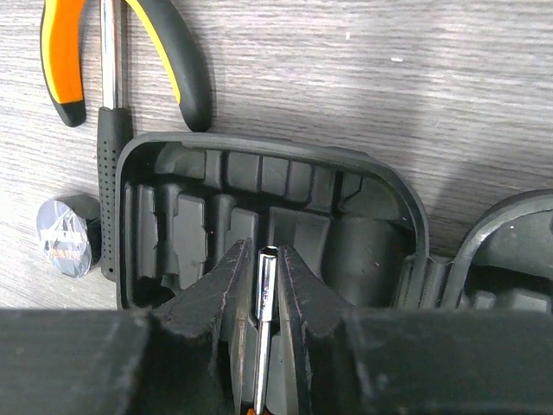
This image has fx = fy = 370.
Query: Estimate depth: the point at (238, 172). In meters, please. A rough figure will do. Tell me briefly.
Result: The camera is 0.18 metres from the point at (238, 172).
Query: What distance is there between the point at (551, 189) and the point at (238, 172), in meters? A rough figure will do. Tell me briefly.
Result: Approximately 0.12 metres.
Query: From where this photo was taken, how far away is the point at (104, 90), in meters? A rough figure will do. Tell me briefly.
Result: About 0.19 metres from the camera.
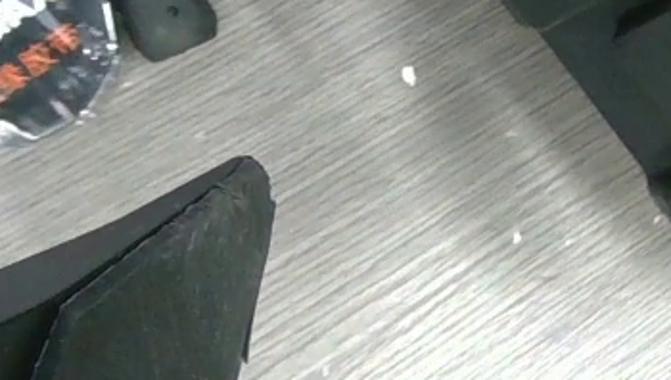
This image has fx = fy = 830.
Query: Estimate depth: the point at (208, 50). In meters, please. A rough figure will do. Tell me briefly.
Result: The camera is 0.24 metres from the point at (208, 50).
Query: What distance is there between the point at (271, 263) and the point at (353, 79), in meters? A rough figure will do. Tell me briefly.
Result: Approximately 0.06 metres.
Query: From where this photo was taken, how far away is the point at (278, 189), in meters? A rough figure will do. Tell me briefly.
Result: About 0.25 metres from the camera.
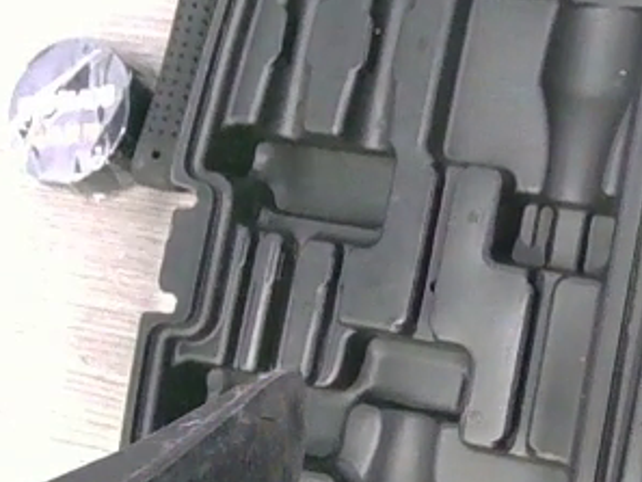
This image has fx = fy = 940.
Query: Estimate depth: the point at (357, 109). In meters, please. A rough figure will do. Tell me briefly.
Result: The camera is 0.29 metres from the point at (357, 109).
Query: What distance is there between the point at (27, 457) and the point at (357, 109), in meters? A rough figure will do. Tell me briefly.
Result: Approximately 0.18 metres.
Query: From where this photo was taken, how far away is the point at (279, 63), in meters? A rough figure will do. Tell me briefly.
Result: About 0.31 metres from the camera.
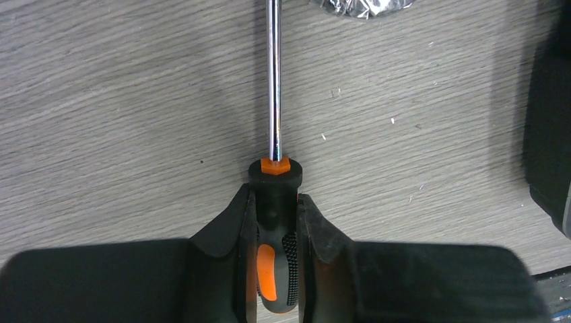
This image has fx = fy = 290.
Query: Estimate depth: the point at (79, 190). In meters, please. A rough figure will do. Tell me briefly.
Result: The camera is 0.14 metres from the point at (79, 190).
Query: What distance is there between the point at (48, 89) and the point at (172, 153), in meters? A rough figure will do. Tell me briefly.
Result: Approximately 0.05 metres.
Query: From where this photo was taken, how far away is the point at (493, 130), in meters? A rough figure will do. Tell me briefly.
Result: About 0.15 metres from the camera.
